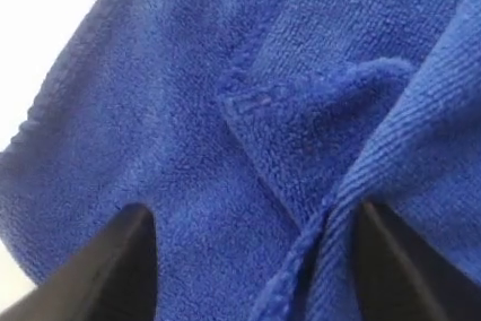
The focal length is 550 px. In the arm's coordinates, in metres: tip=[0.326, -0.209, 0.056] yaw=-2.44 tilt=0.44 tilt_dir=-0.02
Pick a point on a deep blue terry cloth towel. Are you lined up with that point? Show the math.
Deep blue terry cloth towel: at (334, 28)
Where the gripper would land: (296, 200)
Gap right in the picture ~ 0.010 m
Gap up in the picture ~ 0.047 m
Picture right, in the arm's axes = (cos(yaw), sin(yaw)) = (cos(-2.44), sin(-2.44)) = (-0.764, -0.645)
Picture up, in the arm's axes = (-sin(yaw), cos(yaw)) = (0.645, -0.764)
Move = gap right * picture right + gap up * picture up = 0.010 * (-0.764, -0.645) + 0.047 * (0.645, -0.764) = (0.023, -0.042) m
New position = tip + move = (0.326, -0.209) + (0.023, -0.042) = (0.349, -0.251) m
Length of the move = sqrt(0.023**2 + (-0.042)**2) = 0.048 m
Lined up (within 0.02 m)? 0.048 >= 0.02, so no
